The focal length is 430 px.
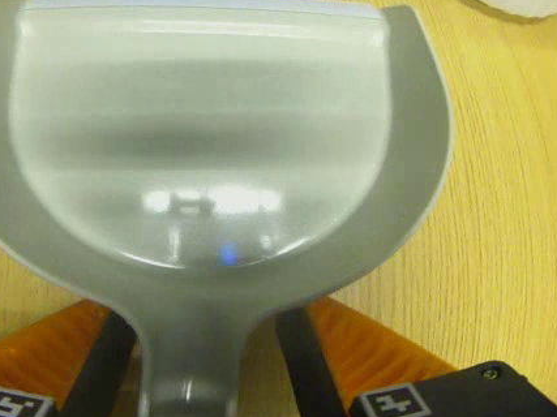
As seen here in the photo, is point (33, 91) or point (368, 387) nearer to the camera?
point (368, 387)

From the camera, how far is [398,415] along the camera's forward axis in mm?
79

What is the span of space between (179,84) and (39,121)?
0.193 feet

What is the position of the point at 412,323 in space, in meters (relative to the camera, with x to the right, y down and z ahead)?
(0.061, 0.059, 0.179)

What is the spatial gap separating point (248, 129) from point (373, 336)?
0.098 metres

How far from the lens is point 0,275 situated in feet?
0.453

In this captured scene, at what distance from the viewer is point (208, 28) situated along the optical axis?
0.160 m

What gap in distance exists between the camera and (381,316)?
175 mm

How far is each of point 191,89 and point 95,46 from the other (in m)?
0.045

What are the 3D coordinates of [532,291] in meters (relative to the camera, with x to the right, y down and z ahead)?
(0.138, 0.055, 0.199)

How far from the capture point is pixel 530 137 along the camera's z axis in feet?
0.710

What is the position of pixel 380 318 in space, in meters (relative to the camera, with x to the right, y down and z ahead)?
(0.044, 0.054, 0.175)

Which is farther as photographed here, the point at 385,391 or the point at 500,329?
the point at 500,329

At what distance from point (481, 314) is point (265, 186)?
12.9 centimetres

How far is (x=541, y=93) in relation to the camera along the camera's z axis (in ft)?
0.747

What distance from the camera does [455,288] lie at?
18.7 centimetres

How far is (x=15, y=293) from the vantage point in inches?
5.45

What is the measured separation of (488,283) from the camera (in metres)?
0.192

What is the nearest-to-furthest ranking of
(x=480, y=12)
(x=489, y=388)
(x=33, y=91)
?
(x=489, y=388), (x=33, y=91), (x=480, y=12)

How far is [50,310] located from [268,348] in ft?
0.275

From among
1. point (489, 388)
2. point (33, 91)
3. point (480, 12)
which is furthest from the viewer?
point (480, 12)

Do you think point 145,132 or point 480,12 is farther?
point 480,12

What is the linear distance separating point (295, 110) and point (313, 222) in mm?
51
